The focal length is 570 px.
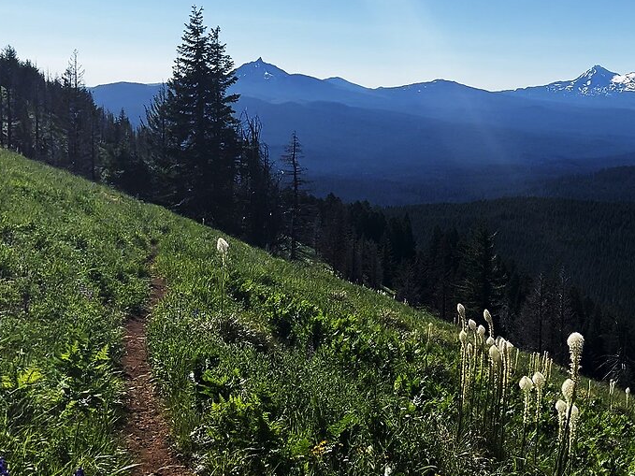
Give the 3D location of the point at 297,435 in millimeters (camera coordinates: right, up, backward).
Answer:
(-144, -1769, -5310)

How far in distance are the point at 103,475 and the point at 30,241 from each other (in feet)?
26.9

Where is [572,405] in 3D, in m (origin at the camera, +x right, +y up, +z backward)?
(2.12, -1.40, -4.50)

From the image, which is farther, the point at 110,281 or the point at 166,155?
the point at 166,155

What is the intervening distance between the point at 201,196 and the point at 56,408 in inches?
1405

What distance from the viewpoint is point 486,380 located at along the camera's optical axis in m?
6.67

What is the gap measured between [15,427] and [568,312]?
2829 inches

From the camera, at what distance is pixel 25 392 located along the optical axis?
578 cm

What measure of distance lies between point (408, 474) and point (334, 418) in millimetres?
1167

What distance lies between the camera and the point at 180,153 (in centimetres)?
4067

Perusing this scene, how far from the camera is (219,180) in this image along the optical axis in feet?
135

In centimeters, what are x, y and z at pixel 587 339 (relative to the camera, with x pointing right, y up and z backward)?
(3503, -1338, -6946)

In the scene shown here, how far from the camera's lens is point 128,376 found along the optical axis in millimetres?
7613

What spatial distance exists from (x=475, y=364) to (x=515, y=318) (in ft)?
229

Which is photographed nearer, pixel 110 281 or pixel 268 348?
pixel 268 348

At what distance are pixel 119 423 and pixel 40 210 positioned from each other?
9.60 m

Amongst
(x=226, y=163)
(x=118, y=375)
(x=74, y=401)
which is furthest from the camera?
(x=226, y=163)

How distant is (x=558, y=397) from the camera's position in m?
8.55

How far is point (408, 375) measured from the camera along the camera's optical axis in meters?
8.49

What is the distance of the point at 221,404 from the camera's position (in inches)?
230

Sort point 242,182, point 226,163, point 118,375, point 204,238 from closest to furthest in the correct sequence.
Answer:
point 118,375 → point 204,238 → point 226,163 → point 242,182

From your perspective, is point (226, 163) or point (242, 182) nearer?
point (226, 163)

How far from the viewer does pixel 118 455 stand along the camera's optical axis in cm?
519
